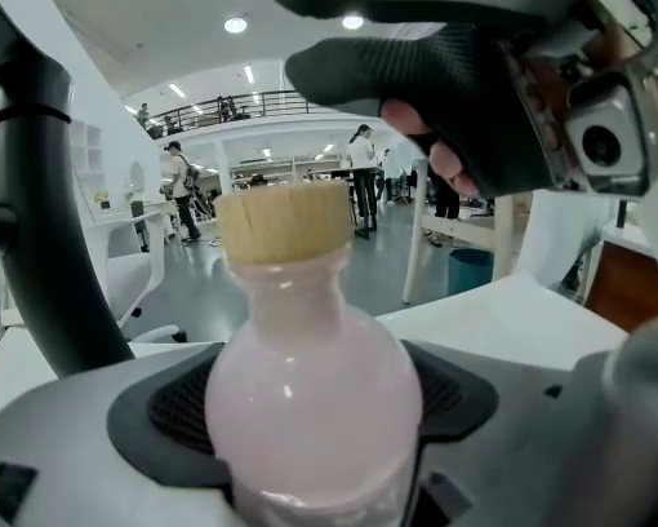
1. Which has the larger depth value, point (158,113) or point (363,261)? Tell me briefly.
That's point (158,113).
2. Which has the larger depth value, point (139,237) or point (150,193)? Tell me briefly.
That's point (150,193).
3. Which has the larger depth value, point (376,275) or point (156,171)? Tell me briefly.
That's point (156,171).
4. How far back from the lens is point (143,246)? Give it in metres. Tell me briefly.
Maybe 2.23 meters.
